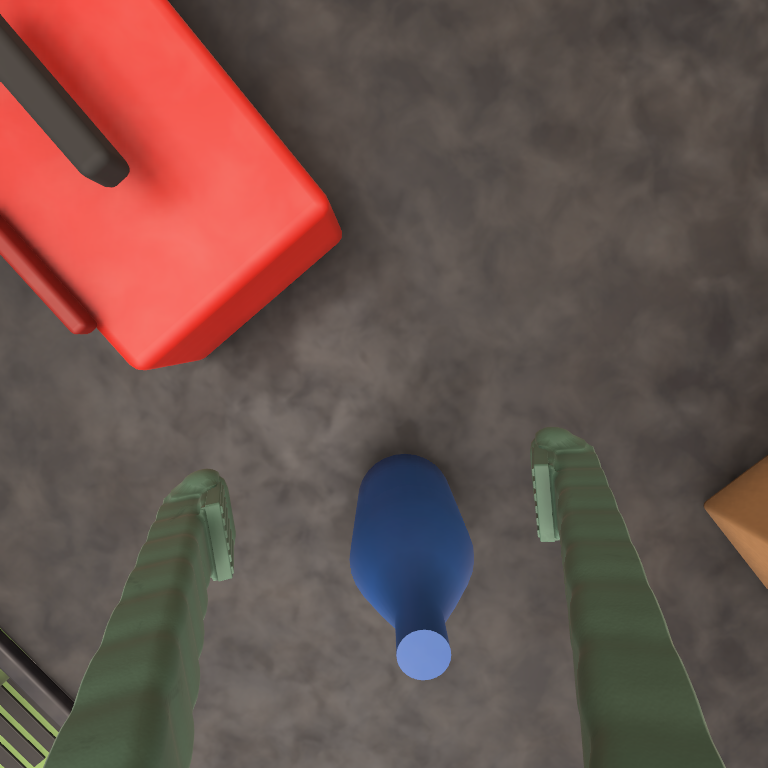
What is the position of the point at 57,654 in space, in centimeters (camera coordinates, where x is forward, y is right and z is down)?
(48.0, -33.1, 27.4)

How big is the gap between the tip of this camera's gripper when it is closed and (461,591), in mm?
129

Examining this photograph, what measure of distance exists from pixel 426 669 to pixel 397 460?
0.207 meters

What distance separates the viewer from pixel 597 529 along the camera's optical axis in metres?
0.132

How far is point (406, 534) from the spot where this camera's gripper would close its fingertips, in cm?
9.5

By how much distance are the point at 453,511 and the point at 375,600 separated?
85 millimetres

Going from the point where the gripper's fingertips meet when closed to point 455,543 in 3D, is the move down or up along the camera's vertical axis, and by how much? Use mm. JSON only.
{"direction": "down", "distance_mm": 57}

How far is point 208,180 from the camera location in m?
0.309

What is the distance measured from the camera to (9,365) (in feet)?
1.456

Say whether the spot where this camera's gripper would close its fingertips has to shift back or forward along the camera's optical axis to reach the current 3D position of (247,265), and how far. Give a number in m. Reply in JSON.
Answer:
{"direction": "forward", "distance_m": 0.088}

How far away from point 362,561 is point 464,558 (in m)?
0.069

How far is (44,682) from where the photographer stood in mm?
476

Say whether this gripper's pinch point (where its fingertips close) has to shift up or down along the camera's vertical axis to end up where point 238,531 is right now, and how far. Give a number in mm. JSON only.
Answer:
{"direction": "down", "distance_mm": 94}

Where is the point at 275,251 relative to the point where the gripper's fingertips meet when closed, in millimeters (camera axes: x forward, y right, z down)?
(90, -72, -139)

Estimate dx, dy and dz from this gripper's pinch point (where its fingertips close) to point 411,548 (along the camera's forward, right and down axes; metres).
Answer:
(0.070, 0.019, 0.054)

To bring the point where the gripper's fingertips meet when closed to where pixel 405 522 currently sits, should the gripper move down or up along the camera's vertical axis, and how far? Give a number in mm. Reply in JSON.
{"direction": "down", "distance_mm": 43}

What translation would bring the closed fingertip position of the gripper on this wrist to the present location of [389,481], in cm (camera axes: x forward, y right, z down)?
(15.5, 0.6, 2.9)

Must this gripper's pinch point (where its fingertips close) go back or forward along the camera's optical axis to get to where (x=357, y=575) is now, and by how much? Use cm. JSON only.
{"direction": "forward", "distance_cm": 10.0}

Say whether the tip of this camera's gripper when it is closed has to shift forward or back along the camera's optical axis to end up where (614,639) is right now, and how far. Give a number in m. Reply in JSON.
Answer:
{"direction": "back", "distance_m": 0.138}

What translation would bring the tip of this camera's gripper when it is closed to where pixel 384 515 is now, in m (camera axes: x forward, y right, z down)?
(0.101, 0.002, 0.041)
